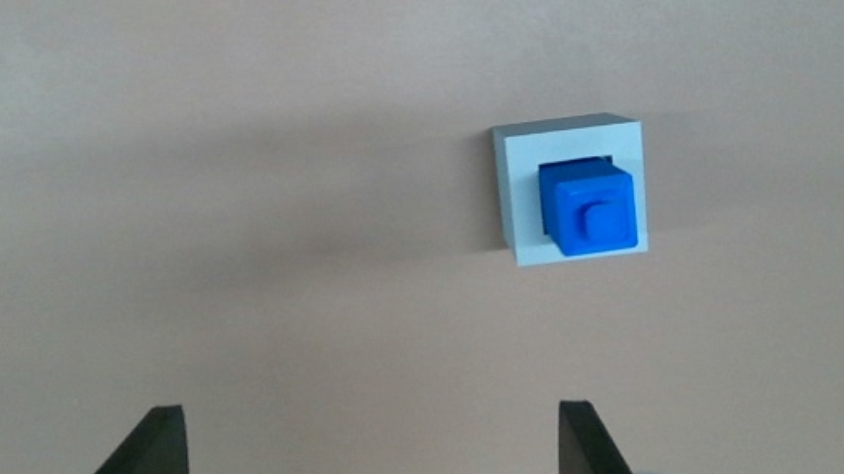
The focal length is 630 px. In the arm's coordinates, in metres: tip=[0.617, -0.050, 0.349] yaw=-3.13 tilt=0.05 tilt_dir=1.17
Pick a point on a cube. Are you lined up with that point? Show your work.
Cube: at (515, 201)
Where the gripper would land: (416, 172)
Offset right in the image ≈ 0.070 m
Offset up in the image ≈ -0.009 m
Image right, in the arm's axes = (cos(yaw), sin(yaw)) = (cos(-3.13), sin(-3.13)) = (-1.000, -0.012)
Image up, in the arm's axes = (-sin(yaw), cos(yaw)) = (0.012, -1.000)
Move = offset right × image right + offset up × image up = 0.070 × (-1.000, -0.012) + (-0.009) × (0.012, -1.000) = (-0.070, 0.008) m
Target = tip + move = (0.617, -0.050) + (-0.070, 0.008) = (0.547, -0.042) m
Length of the move = √((-0.070)² + 0.008²) = 0.070 m
Lined up (within 0.02 m)? 0.070 ≥ 0.02, so no
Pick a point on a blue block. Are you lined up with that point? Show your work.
Blue block: at (590, 210)
Where the gripper would land: (416, 172)
Offset right in the image ≈ 0.104 m
Offset up in the image ≈ -0.001 m
Image right, in the arm's axes = (cos(yaw), sin(yaw)) = (cos(-3.13), sin(-3.13)) = (-1.000, -0.012)
Image up, in the arm's axes = (-sin(yaw), cos(yaw)) = (0.012, -1.000)
Move = offset right × image right + offset up × image up = 0.104 × (-1.000, -0.012) + (-0.001) × (0.012, -1.000) = (-0.104, 0.000) m
Target = tip + move = (0.617, -0.050) + (-0.104, 0.000) = (0.513, -0.050) m
Length of the move = √((-0.104)² + 0.000²) = 0.104 m
Lined up (within 0.02 m)? 0.104 ≥ 0.02, so no
